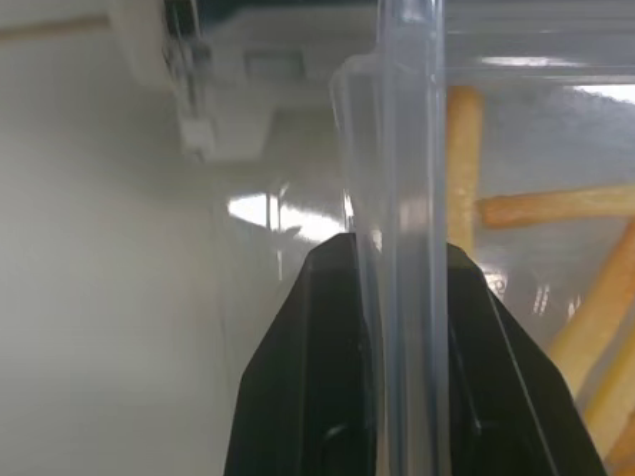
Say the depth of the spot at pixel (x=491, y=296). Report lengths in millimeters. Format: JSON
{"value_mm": 75}

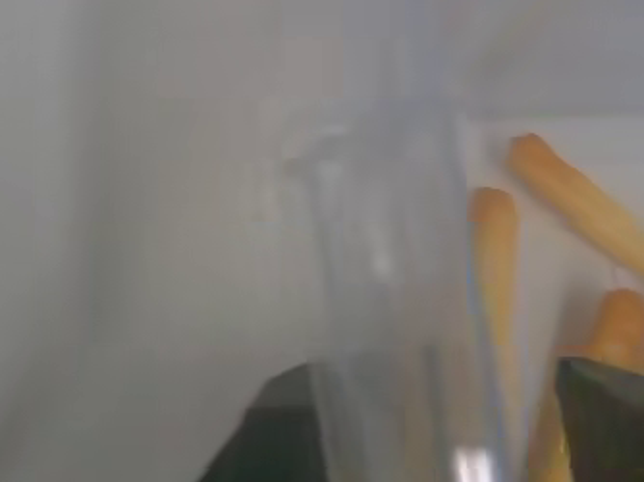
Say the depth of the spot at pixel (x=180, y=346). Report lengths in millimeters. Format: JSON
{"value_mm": 110}

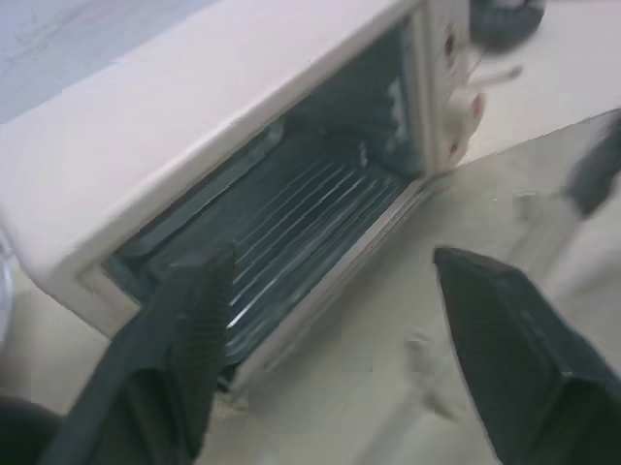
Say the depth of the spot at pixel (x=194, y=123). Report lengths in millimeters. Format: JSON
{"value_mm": 174}

